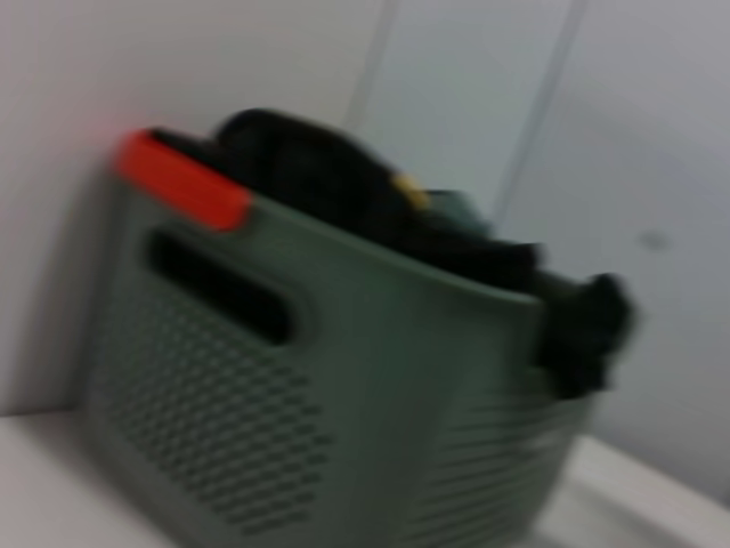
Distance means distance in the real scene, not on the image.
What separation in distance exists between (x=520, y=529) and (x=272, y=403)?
243 mm

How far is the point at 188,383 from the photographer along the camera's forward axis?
365 millimetres

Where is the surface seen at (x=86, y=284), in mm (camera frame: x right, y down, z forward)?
(-165, 4, 425)

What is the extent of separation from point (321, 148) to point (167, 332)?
0.138 m

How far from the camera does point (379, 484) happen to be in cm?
32.1

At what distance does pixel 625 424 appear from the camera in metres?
0.879

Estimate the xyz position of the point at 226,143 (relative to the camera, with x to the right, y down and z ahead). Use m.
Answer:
(-0.077, -0.079, 0.409)

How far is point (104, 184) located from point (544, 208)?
24.54 inches

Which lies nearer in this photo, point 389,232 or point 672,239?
point 389,232

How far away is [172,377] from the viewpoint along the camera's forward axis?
1.225 ft

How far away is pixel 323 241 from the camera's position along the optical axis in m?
0.307

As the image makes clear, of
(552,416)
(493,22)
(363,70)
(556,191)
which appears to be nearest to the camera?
(552,416)

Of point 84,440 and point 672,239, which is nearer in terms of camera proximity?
point 84,440

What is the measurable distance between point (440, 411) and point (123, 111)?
0.243 meters

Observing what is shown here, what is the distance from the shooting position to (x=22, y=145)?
35.7 cm

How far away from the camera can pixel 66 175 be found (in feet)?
1.258

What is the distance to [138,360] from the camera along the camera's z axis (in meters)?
0.392
